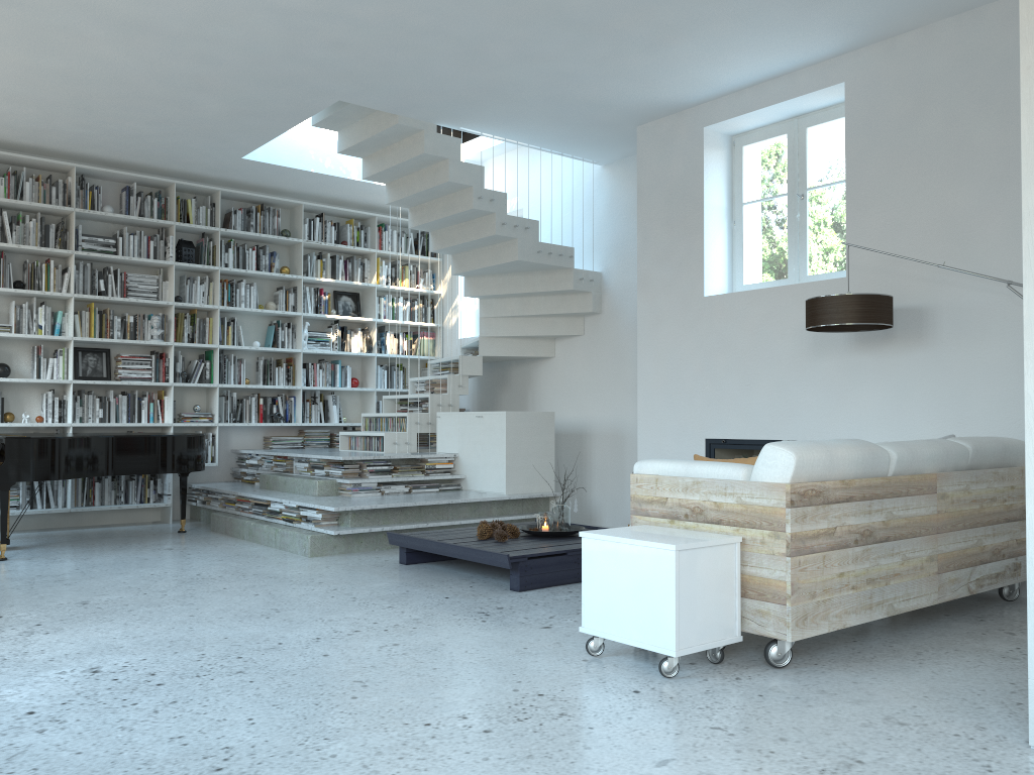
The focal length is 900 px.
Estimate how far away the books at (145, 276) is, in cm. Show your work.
Endpoints: (127, 275), (158, 278)
Real size ≈ 28.3 cm
Apparent size = √((158 - 127)² + (278 - 275)²) = 31 px
Distance = focal length · real size / apparent size = 900 · 28.3 / 31 = 821.6 cm
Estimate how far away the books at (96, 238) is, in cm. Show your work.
Endpoints: (80, 237), (115, 241)
Real size ≈ 31.1 cm
Apparent size = √((115 - 80)² + (241 - 237)²) = 35 px
Distance = focal length · real size / apparent size = 900 · 31.1 / 35 = 799.7 cm
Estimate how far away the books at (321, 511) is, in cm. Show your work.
Endpoints: (300, 512), (338, 513)
Real size ≈ 27.2 cm
Apparent size = √((338 - 300)² + (513 - 512)²) = 38 px
Distance = focal length · real size / apparent size = 900 · 27.2 / 38 = 644.2 cm
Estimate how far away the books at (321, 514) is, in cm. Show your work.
Endpoints: (299, 512), (338, 517)
Real size ≈ 28.0 cm
Apparent size = √((338 - 299)² + (517 - 512)²) = 39 px
Distance = focal length · real size / apparent size = 900 · 28.0 / 39 = 646.2 cm
